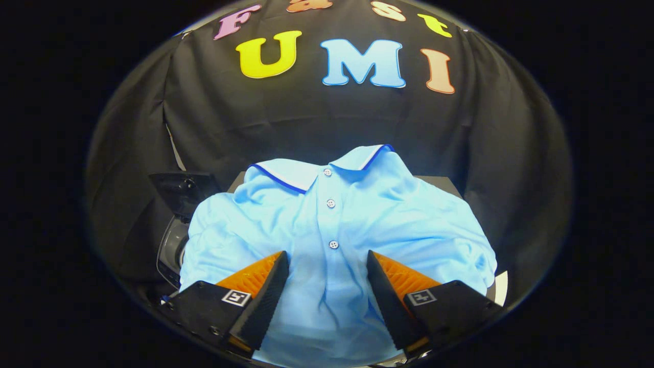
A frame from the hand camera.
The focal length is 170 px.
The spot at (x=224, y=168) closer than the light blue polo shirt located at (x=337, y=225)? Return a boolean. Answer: False
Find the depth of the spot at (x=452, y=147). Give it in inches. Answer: 27.5 in or so.
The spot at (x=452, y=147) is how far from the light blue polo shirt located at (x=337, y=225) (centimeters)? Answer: Close to 88.7 cm.
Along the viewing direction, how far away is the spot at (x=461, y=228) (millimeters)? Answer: I'd say 142 mm.
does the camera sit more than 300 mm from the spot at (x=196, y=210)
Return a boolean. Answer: False
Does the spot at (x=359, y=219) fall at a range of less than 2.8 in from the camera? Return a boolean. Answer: False
